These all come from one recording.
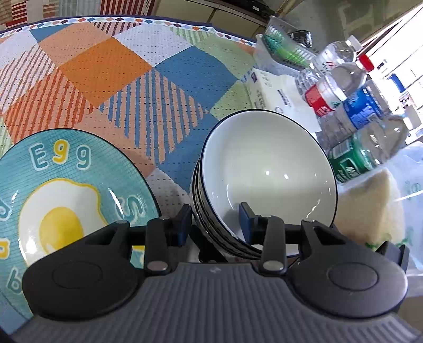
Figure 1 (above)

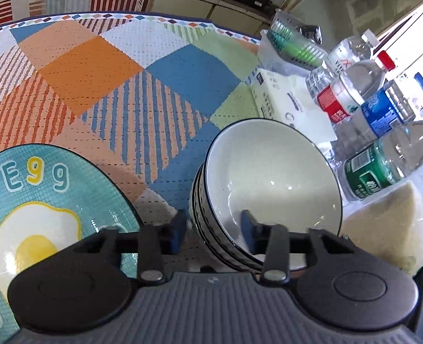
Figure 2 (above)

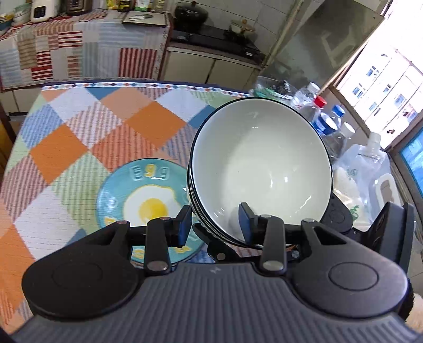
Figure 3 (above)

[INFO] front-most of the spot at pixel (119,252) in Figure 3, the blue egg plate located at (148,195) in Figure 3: The spot at pixel (119,252) in Figure 3.
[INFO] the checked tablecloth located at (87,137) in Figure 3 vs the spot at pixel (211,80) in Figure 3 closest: The checked tablecloth located at (87,137) in Figure 3.
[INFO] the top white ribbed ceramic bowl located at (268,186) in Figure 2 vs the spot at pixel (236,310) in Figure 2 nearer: The spot at pixel (236,310) in Figure 2.
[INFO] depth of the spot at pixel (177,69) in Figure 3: 1247 mm.
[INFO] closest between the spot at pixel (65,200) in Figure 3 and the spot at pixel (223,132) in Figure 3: The spot at pixel (223,132) in Figure 3.
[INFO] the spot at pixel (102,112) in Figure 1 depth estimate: 222 mm.
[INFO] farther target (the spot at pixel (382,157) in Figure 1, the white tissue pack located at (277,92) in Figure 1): The white tissue pack located at (277,92) in Figure 1.
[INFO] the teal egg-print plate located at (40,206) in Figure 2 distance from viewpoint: 132 mm.
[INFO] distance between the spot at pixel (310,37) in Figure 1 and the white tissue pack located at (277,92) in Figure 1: 260 mm.
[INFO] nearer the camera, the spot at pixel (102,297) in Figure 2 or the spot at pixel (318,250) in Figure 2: The spot at pixel (102,297) in Figure 2.
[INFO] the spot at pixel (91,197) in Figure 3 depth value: 321 mm.
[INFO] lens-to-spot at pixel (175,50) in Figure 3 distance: 1123 mm.
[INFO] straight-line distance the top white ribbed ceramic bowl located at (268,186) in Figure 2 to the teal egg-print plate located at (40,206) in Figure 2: 196 mm.
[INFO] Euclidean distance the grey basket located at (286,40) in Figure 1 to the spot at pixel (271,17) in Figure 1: 85 mm.
